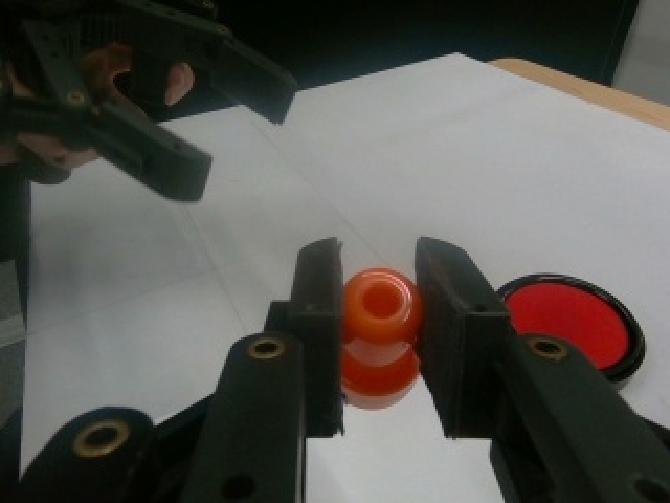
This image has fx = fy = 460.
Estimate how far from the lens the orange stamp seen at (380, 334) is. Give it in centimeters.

9.1 cm

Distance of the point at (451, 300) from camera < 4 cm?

no

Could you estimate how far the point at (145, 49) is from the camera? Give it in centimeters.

20.7 cm

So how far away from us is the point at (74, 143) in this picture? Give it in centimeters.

16.3 cm

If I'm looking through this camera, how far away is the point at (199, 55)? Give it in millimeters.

211 mm

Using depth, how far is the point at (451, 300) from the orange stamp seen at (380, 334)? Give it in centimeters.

1.9 cm

